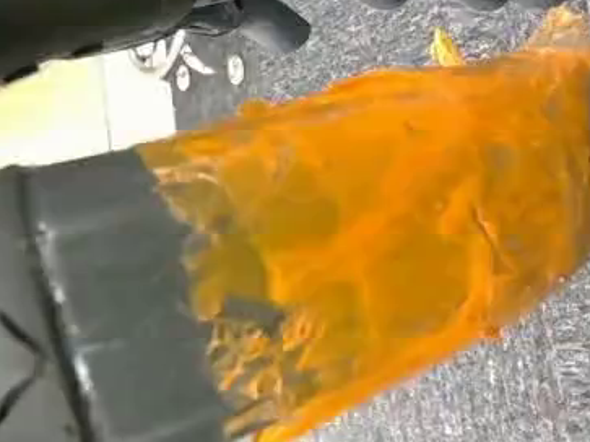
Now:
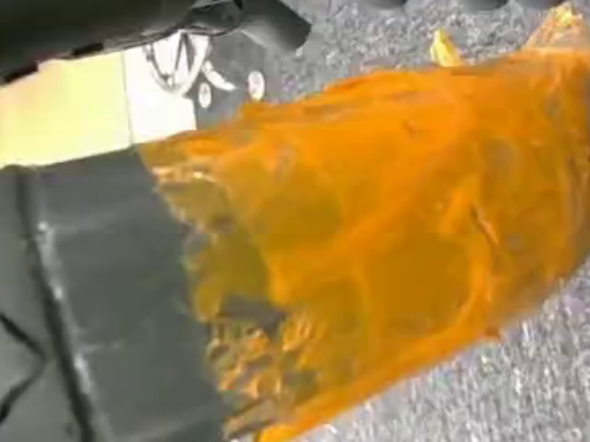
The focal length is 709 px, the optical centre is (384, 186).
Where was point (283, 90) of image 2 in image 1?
[264, 76]
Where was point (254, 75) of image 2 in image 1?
[233, 60]
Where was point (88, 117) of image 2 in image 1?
[63, 98]
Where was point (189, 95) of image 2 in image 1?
[167, 78]
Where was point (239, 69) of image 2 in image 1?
[219, 53]
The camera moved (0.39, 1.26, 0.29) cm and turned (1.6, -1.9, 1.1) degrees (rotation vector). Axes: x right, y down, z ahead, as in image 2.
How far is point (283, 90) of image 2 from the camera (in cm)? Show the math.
In image 1: (264, 76)
Lens distortion: small
With the camera's turn undone = (264, 76) rotated by (-1.6, 1.9, -1.1) degrees = (287, 99)
Disparity in y = 99 − 90 = 9 px, too small to triangulate
Depth ≈ 106.1 cm
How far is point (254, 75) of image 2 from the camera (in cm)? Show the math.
In image 1: (233, 60)
Lens distortion: small
With the camera's turn undone = (233, 60) rotated by (-1.6, 1.9, -1.1) degrees = (256, 84)
Disparity in y = 84 − 75 = 9 px, too small to triangulate
Depth ≈ 112.1 cm
